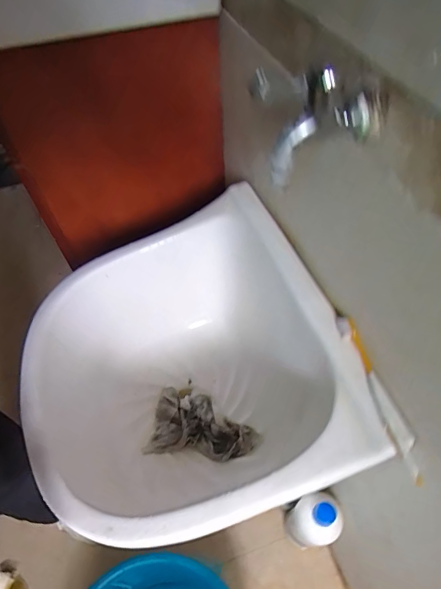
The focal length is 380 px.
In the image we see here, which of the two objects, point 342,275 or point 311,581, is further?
point 311,581

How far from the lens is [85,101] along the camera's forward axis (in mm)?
608

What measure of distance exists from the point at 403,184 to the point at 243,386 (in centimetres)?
53.6

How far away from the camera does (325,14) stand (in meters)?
0.355

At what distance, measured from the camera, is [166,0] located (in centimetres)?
52.9

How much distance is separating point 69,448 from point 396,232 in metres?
0.509

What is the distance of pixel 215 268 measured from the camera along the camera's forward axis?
0.665 m

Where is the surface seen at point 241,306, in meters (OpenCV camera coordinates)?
(0.039, 0.022, 0.695)

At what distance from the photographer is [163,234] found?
1.973ft

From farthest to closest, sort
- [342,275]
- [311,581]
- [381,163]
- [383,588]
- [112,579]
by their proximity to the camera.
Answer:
1. [311,581]
2. [112,579]
3. [383,588]
4. [342,275]
5. [381,163]

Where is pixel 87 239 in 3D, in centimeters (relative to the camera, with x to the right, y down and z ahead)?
(-26.2, -10.8, 74.2)

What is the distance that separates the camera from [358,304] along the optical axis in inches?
15.70

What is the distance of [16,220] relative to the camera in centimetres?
158.1

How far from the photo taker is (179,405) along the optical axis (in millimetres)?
706

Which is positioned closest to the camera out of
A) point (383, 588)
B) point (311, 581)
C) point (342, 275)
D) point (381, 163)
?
point (381, 163)

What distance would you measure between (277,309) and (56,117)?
468mm

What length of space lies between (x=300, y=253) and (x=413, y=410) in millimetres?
236

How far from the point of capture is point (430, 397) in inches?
12.91

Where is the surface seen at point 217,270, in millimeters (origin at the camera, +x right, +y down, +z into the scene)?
(-6, -42, 666)

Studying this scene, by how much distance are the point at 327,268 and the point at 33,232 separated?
142.2cm

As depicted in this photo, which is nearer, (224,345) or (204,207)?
(204,207)

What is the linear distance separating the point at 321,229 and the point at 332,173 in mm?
86
